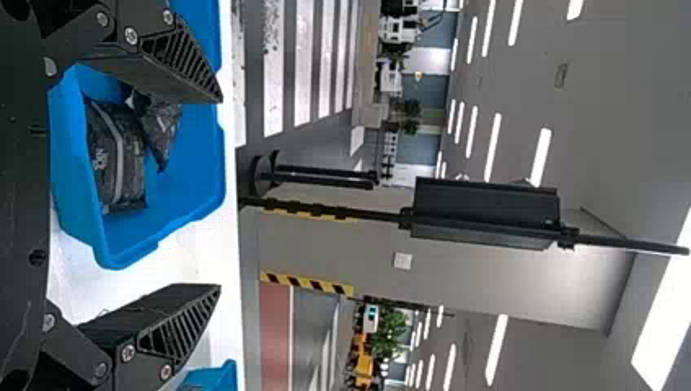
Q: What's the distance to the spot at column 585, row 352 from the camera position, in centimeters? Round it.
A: Maybe 277 cm.
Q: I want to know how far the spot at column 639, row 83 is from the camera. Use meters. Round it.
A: I'd estimate 2.63 m.
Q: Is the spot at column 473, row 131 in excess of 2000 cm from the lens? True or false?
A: false
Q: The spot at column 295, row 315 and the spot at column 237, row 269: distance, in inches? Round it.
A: Somewhere around 144 in.
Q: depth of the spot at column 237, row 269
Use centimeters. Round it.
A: About 80 cm from the camera.
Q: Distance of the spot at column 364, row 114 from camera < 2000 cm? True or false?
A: true
